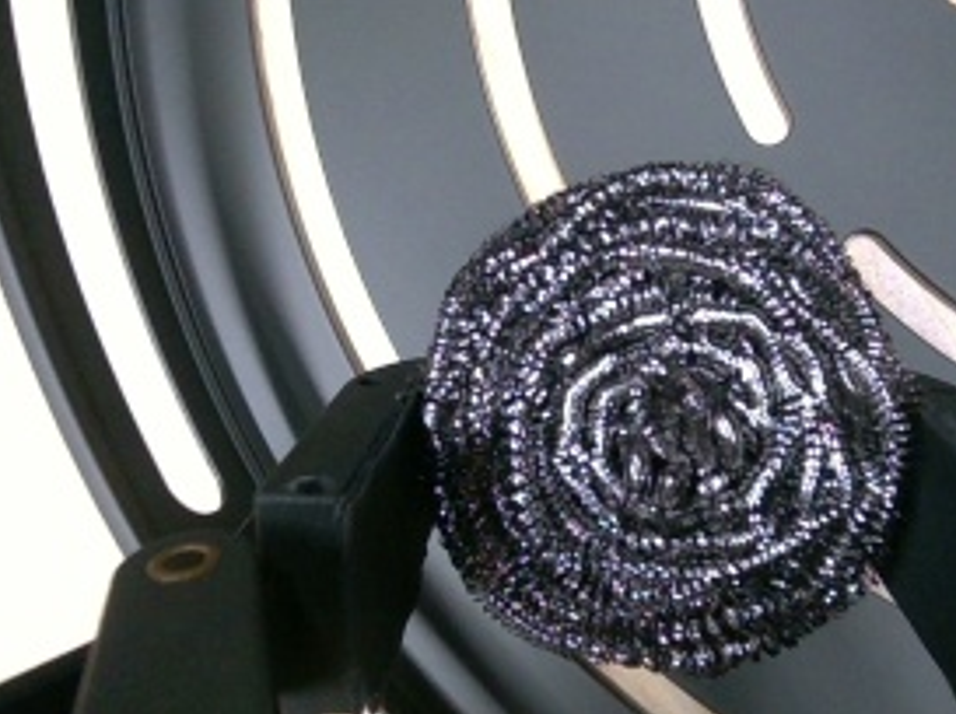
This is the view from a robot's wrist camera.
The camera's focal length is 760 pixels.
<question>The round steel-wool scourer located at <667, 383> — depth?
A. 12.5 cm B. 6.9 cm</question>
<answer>B. 6.9 cm</answer>
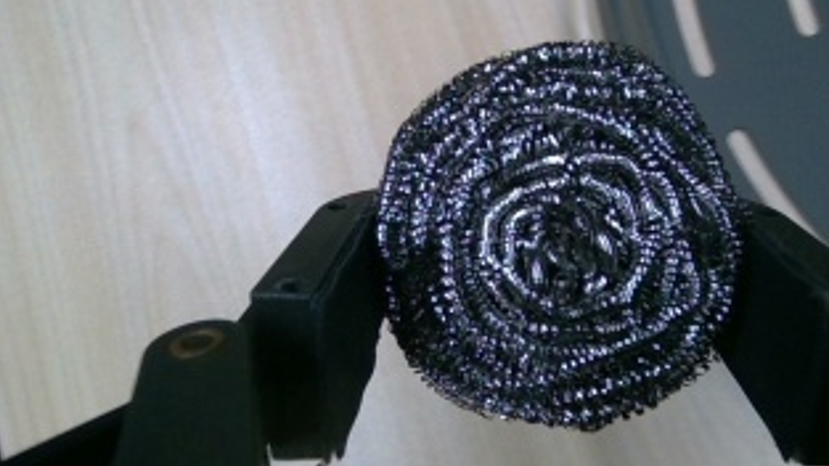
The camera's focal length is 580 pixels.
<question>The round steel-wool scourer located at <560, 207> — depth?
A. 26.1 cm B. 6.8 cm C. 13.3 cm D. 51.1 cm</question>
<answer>B. 6.8 cm</answer>
